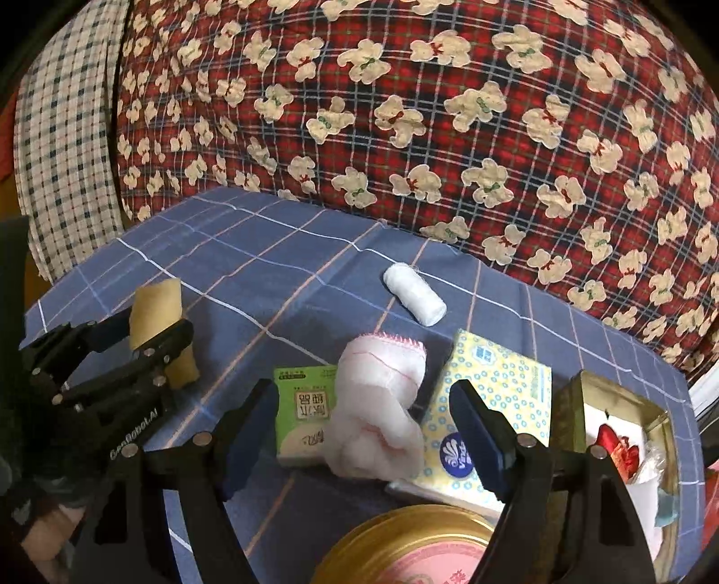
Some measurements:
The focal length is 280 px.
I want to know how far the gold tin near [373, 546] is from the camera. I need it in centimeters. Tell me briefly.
Looks like 9.7 cm.
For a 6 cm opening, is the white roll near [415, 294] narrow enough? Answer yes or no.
Yes
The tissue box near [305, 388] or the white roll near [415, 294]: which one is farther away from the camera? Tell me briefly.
The white roll, it's more distant.
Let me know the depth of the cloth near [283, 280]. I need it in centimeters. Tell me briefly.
29.5 cm from the camera.
